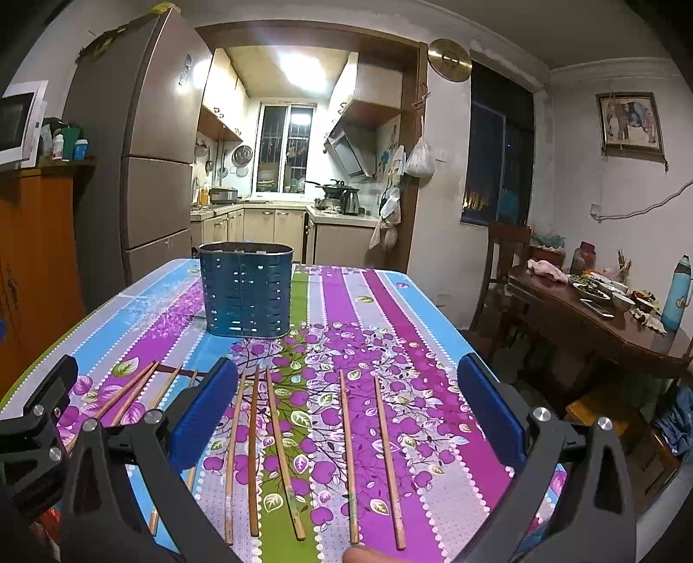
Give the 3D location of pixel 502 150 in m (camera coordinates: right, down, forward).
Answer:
(1.216, -1.080, 1.640)

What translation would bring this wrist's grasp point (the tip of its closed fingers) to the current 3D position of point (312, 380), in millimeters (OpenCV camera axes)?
(-49, 87, 207)

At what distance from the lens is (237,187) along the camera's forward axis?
3196mm

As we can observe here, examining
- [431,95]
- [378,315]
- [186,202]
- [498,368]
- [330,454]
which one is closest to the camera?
[330,454]

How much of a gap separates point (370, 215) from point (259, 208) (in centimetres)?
146.1

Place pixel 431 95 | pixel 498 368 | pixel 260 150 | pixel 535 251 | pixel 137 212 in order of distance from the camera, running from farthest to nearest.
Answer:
pixel 260 150
pixel 535 251
pixel 498 368
pixel 431 95
pixel 137 212

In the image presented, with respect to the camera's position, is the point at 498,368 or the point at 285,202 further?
the point at 285,202

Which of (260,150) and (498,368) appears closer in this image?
(498,368)

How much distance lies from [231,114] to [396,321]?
2897mm

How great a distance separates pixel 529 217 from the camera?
1883 millimetres

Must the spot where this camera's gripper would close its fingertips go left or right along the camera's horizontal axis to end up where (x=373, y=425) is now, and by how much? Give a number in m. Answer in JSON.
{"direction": "right", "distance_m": 0.027}

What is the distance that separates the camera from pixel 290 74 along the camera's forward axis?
219.4cm

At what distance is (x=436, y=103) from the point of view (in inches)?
53.14

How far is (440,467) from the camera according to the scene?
0.213m

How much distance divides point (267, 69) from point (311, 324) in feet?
9.632

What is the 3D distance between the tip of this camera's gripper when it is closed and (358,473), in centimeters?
16.2

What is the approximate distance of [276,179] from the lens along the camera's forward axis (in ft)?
11.171

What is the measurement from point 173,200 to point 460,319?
6.769 ft

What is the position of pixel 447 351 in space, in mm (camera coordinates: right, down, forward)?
(174, 113, 434)

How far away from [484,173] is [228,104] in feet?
8.167

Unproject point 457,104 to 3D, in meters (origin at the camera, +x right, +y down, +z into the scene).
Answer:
(0.733, -1.231, 1.370)

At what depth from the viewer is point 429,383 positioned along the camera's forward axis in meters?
0.346

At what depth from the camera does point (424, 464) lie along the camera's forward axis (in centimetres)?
21.9

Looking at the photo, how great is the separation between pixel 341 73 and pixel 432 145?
1665mm

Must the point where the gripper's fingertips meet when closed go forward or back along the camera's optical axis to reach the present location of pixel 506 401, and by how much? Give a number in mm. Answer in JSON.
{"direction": "back", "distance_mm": 56}

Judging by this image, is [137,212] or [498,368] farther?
[498,368]

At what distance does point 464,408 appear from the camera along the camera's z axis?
299 millimetres
